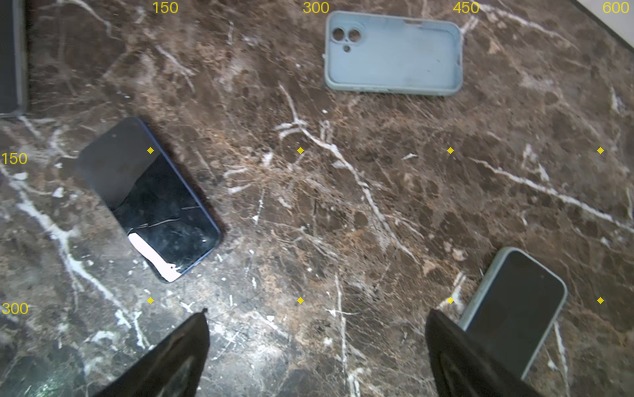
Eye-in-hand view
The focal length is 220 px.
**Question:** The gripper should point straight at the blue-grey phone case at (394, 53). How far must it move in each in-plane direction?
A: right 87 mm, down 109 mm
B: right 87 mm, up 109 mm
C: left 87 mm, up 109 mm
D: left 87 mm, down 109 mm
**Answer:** B: right 87 mm, up 109 mm

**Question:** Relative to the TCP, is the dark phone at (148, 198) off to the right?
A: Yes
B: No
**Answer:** B: No

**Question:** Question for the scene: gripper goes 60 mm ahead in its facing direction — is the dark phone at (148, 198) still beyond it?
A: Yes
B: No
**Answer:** A: Yes

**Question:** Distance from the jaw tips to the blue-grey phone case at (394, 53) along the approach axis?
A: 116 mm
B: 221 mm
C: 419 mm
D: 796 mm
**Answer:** B: 221 mm

